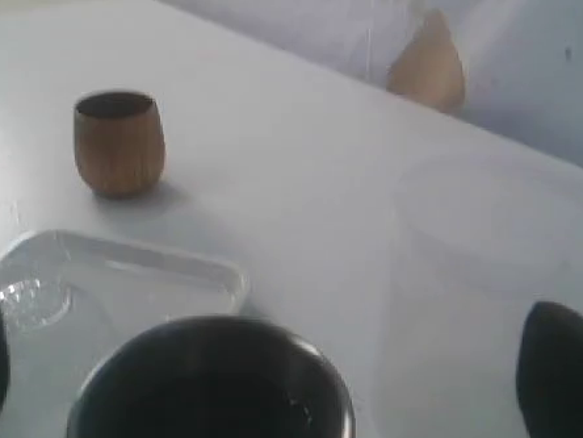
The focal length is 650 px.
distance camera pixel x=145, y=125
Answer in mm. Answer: Approximately 537 millimeters.
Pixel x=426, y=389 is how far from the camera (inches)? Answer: Pixel x=426, y=389 sits about 13.2 inches away.
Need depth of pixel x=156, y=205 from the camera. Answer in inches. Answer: The depth is 21.7 inches.
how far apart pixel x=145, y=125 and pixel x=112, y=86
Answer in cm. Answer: I get 29.6 centimeters.
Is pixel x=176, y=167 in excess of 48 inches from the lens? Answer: nope
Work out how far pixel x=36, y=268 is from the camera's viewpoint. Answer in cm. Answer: Roughly 46.2 centimeters from the viewpoint.
